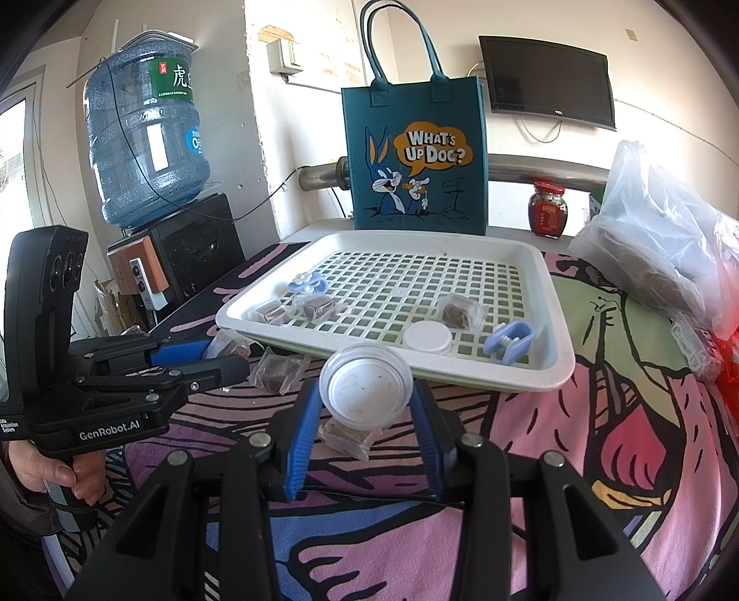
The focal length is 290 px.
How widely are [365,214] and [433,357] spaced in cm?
42.3

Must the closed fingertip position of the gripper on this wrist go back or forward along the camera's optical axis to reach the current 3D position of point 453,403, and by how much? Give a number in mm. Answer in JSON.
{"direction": "forward", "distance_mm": 57}

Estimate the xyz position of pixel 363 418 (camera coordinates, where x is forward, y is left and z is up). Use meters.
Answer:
(0.122, 0.001, -0.048)

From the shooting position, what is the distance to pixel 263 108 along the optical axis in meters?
0.46

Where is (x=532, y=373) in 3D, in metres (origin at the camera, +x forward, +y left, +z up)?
(0.151, -0.103, -0.038)

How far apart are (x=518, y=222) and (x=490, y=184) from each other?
27.3cm

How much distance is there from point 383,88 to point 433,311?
42.4cm

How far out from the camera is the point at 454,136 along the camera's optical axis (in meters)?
0.40

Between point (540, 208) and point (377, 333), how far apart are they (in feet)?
1.38

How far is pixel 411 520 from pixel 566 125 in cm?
176.6

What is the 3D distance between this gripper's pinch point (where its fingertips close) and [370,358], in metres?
0.01

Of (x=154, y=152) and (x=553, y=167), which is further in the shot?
(x=553, y=167)

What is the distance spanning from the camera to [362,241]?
41.7 centimetres

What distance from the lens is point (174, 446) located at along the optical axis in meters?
0.17

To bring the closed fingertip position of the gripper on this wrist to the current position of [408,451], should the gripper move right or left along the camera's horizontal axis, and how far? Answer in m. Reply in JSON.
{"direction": "right", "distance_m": 0.025}

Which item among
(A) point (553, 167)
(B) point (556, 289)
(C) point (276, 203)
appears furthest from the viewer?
(C) point (276, 203)

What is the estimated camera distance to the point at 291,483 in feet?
0.22

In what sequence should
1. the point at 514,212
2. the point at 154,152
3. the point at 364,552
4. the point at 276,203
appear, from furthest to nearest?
the point at 514,212 → the point at 276,203 → the point at 154,152 → the point at 364,552

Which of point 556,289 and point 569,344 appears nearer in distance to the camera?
point 569,344

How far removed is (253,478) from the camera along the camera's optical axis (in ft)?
0.20

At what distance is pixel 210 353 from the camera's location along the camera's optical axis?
0.17 metres

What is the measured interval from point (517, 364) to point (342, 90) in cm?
51.5

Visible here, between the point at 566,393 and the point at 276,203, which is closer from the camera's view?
the point at 566,393

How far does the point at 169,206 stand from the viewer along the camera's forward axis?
41.9 centimetres

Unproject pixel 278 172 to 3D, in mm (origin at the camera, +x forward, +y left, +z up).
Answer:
(553, 194, 309)

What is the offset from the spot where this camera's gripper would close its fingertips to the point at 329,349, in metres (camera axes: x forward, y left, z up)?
(0.066, 0.027, 0.011)

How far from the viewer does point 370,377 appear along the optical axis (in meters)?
0.13
